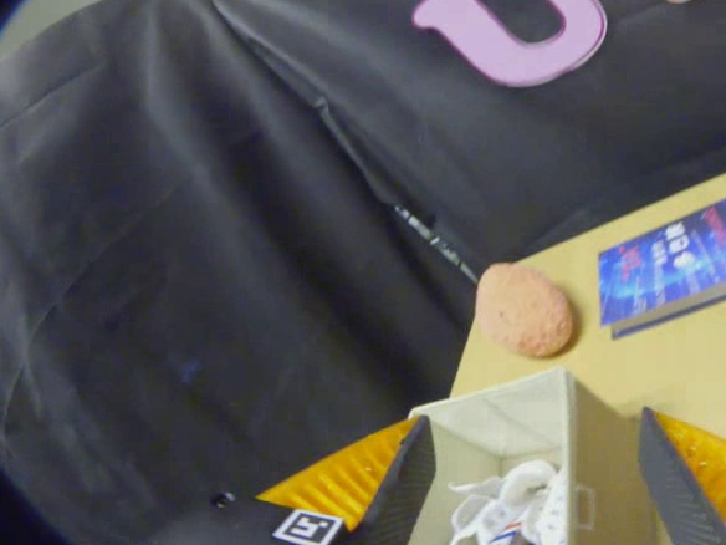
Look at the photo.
- So how far away from us is the spot at (x=290, y=230) in this picture, in inches? Answer in a sentence.
- The spot at (x=290, y=230) is at a depth of 31.4 inches.
- Give a pixel on the round pinkish-orange sponge-like ball, and its distance along the optical axis in inches.
- (x=525, y=310), 20.8 inches
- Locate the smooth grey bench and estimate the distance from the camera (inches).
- I can't see the smooth grey bench here.
- Do you see a beige fabric storage box anywhere?
- Yes
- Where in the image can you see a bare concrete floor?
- I can't see the bare concrete floor here.
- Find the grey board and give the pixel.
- I can't answer that: there isn't a grey board in the photo.
- What's the distance from my viewpoint to the spot at (x=328, y=47), in inches? Answer in a sentence.
- Along the camera's viewing axis, the spot at (x=328, y=47) is 30.2 inches out.
- Quick one: the spot at (x=255, y=349) nearer the lens than the blue book?
- No
